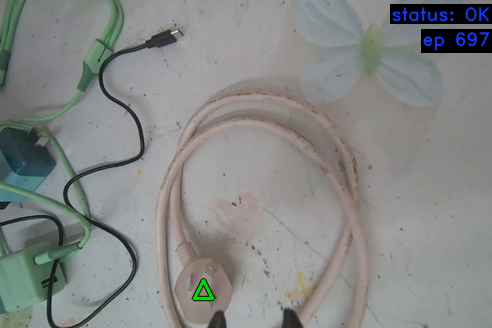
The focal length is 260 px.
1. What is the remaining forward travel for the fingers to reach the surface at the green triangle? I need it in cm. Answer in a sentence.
The fingertips would come level with the surface at the green triangle after a forward move of 5.3 cm.
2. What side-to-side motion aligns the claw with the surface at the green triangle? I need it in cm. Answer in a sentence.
For the fingers to line up with the surface at the green triangle, the hand should shift 2.9 cm to the left.
